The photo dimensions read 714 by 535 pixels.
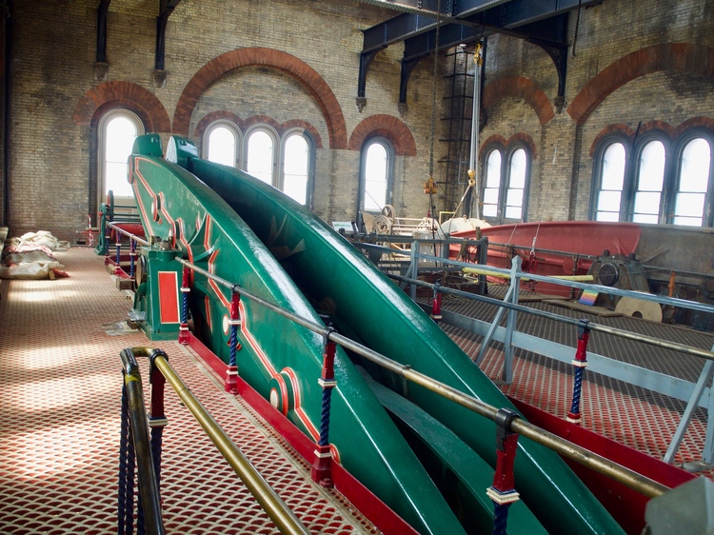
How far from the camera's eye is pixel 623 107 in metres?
12.2

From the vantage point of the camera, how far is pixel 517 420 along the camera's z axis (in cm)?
141

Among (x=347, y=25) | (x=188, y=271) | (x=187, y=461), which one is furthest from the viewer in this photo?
(x=347, y=25)

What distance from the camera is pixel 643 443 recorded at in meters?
3.43

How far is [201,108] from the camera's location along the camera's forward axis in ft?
45.7

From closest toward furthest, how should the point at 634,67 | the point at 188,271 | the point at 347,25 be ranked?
the point at 188,271, the point at 634,67, the point at 347,25

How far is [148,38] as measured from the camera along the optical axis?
13.1m

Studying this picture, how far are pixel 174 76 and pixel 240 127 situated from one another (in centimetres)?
182

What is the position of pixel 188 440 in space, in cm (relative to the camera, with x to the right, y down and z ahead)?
(-78, 80, 286)

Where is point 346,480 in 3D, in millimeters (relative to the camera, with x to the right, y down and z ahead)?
(-43, 835, 2432)

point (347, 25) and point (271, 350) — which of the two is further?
point (347, 25)

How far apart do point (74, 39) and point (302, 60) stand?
4.92 metres

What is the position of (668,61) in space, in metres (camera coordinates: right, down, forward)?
(5.59, -3.70, 11.12)

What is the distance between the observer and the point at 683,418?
3023mm

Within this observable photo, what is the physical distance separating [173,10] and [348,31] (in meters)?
4.25

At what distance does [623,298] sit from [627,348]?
2289 millimetres

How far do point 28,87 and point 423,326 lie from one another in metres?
11.9

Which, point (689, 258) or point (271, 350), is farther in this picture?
point (689, 258)

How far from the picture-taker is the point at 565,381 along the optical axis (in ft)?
15.1

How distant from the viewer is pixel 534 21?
483 inches

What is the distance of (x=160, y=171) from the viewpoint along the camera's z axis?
513 cm

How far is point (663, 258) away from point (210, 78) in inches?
397

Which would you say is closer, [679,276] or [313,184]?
[679,276]
